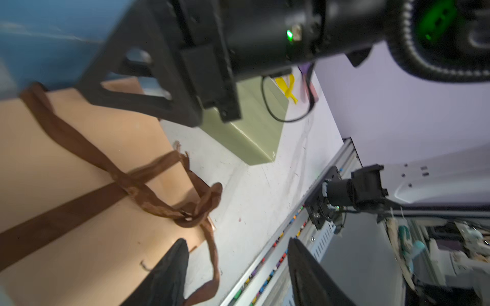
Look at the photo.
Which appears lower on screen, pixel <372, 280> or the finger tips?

pixel <372, 280>

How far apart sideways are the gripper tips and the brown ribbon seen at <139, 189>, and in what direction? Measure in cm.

8.4 to the left

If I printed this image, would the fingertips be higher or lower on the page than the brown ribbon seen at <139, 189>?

lower

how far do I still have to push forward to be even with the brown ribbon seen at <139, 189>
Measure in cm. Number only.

5.1

